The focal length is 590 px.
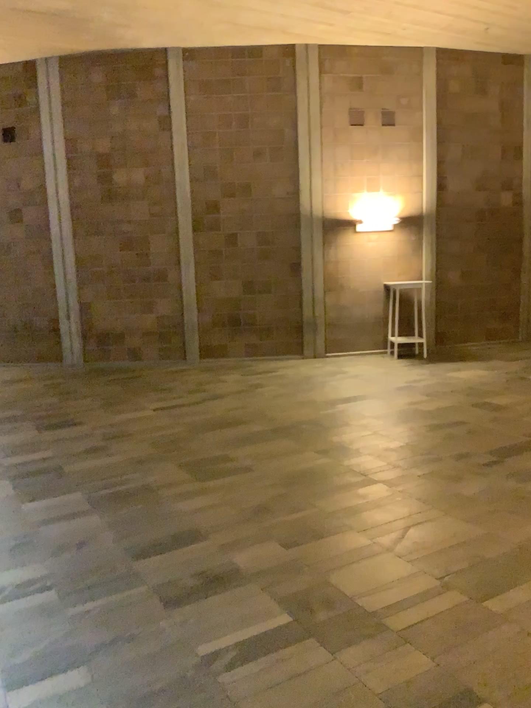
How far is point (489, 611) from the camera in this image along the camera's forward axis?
8.48 ft

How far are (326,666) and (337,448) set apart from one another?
2649mm

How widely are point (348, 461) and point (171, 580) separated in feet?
6.47

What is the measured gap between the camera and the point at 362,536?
331cm

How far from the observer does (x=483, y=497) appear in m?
3.77

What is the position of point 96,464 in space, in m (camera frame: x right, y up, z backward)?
(-1.32, -0.93, -4.66)

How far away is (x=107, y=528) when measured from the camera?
11.6 ft

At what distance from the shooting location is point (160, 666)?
231cm

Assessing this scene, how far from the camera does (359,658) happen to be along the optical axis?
2.32 meters

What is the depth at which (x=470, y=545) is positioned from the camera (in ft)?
10.5

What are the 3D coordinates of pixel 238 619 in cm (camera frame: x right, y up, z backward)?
(-12, -120, -259)

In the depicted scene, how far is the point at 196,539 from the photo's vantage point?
335 centimetres

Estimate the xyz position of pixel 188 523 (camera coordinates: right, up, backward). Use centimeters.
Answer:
(-46, -107, -357)

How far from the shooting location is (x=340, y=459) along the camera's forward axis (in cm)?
461

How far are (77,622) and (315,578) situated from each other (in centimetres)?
112
